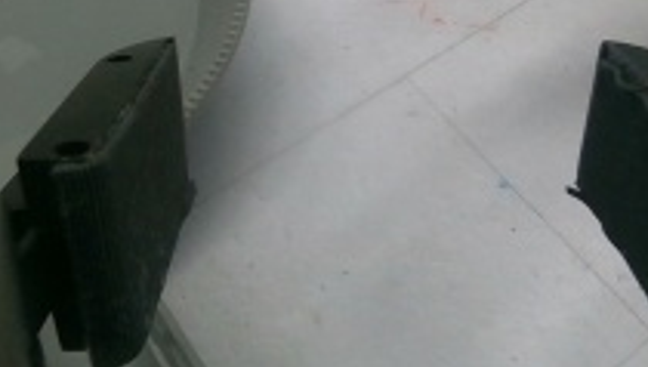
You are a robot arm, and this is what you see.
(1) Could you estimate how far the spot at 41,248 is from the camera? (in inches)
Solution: Approximately 3.2 inches.
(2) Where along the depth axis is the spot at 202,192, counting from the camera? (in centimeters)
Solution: Approximately 17.6 centimeters.
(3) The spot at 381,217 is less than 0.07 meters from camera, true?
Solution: Nope.
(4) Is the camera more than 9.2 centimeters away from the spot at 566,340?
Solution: Yep.
